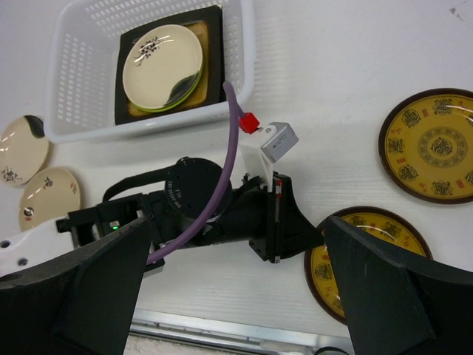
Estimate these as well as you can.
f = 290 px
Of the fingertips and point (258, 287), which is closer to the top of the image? the fingertips
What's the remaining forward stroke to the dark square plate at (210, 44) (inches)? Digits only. 15.3
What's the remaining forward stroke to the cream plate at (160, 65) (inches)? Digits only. 15.3
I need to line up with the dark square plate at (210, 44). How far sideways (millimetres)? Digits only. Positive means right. -43
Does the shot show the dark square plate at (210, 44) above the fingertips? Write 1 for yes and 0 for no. 1
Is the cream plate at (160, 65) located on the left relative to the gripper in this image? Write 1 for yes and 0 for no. 1
